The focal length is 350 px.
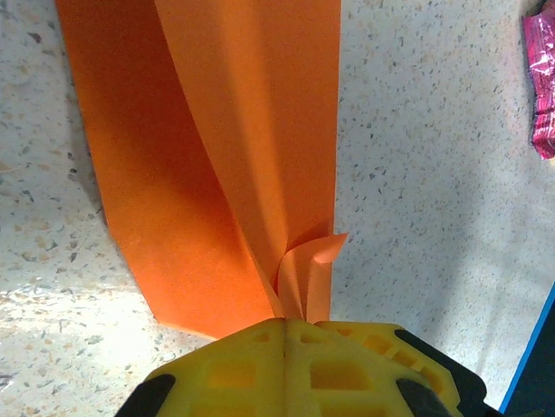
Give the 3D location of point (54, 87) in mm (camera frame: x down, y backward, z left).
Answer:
(-32, -92, 59)

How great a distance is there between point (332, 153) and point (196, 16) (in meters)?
0.078

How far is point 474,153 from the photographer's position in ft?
0.796

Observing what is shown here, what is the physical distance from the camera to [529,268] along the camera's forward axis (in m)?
0.403

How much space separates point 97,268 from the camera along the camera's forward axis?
0.366 feet

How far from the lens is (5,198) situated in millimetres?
93

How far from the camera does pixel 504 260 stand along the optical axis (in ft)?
1.128

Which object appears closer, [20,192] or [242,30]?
[20,192]

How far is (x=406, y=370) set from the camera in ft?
0.214

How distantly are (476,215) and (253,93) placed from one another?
0.227 m

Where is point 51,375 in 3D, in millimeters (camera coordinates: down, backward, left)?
(54, -112, 73)

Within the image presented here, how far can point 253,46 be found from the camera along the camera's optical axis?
118 millimetres

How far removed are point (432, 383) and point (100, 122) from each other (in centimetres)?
14.7

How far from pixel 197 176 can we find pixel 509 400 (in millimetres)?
676

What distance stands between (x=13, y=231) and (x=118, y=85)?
0.049 meters

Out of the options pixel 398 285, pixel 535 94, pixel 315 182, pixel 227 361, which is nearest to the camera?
pixel 227 361

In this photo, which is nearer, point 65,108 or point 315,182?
point 65,108

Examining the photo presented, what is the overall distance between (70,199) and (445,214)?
0.225 metres

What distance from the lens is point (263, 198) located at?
13.6cm

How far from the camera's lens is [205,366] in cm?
6.8

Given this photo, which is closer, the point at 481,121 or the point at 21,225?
the point at 21,225

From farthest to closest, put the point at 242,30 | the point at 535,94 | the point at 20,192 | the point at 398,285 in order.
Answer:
the point at 535,94
the point at 398,285
the point at 242,30
the point at 20,192

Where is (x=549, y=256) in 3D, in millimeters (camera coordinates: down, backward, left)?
(62, -441, -346)
